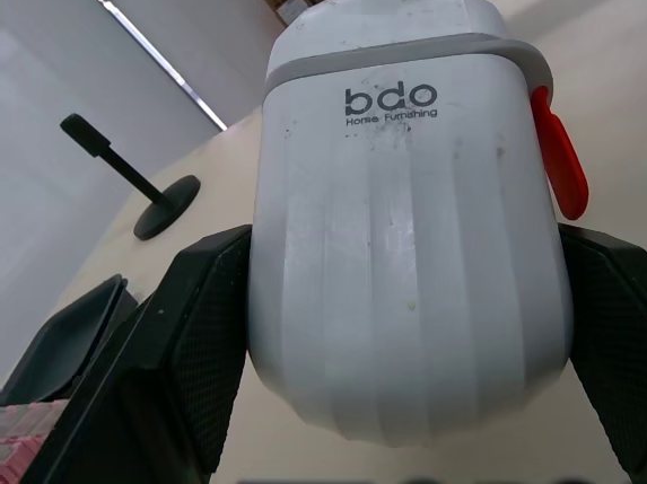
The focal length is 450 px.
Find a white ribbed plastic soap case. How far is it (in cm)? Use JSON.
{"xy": [407, 236], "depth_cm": 7.4}
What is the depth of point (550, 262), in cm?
7.5
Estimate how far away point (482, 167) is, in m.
0.080
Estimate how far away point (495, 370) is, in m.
0.068
